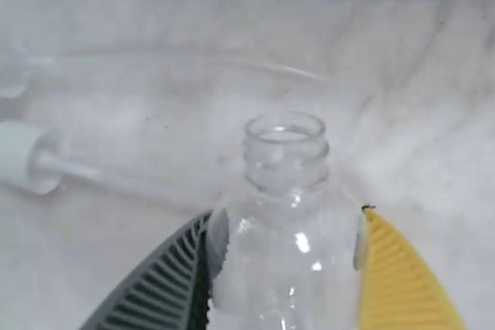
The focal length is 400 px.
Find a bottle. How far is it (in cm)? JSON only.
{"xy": [285, 237], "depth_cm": 12.9}
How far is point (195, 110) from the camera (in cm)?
13.4
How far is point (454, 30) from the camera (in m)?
0.12
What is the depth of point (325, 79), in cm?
12.9
